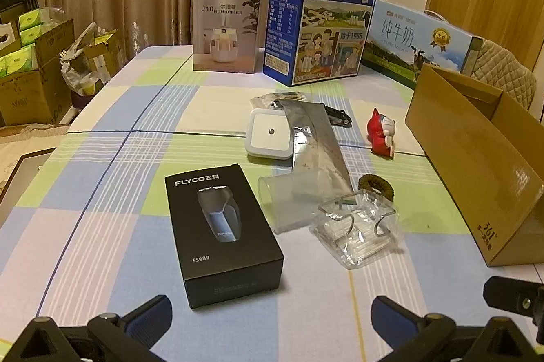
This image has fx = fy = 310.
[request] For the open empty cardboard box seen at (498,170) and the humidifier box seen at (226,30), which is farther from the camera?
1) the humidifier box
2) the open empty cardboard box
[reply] 1
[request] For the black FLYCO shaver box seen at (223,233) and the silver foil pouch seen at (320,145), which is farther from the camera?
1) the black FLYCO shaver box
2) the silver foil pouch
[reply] 2
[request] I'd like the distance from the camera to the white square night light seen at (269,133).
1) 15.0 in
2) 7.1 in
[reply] 1
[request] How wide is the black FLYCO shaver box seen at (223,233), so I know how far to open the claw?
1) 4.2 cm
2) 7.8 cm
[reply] 2
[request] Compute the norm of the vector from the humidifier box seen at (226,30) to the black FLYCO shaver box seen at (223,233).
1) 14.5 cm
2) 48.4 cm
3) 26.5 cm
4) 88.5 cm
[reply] 2
